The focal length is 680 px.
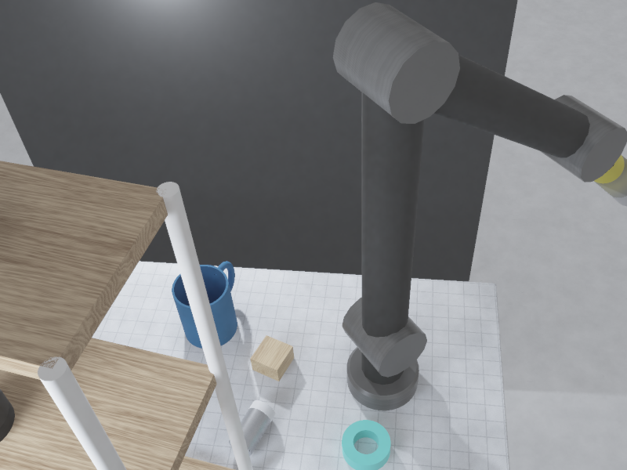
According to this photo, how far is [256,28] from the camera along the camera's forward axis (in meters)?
1.13

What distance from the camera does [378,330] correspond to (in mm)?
798

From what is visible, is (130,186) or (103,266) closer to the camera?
(103,266)

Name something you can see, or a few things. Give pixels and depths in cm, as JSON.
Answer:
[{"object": "battery", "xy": [256, 423], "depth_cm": 85.6}, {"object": "block", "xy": [272, 358], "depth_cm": 92.5}]

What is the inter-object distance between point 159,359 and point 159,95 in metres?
0.71

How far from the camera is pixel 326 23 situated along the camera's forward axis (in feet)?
3.64

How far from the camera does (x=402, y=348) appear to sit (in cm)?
81.0

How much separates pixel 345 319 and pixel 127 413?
1.010 ft

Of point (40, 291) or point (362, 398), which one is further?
point (362, 398)

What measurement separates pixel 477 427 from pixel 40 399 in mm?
526

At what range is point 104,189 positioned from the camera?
496mm

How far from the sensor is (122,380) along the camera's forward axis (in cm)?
65.4

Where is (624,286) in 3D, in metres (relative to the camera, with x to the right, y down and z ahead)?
(0.932, 0.154, 2.052)

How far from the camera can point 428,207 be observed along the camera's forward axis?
54.24 inches

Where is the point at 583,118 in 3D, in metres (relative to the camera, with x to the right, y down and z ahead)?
(0.298, -0.128, 0.754)

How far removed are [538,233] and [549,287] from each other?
0.23 meters

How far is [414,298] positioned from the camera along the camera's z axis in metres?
1.02
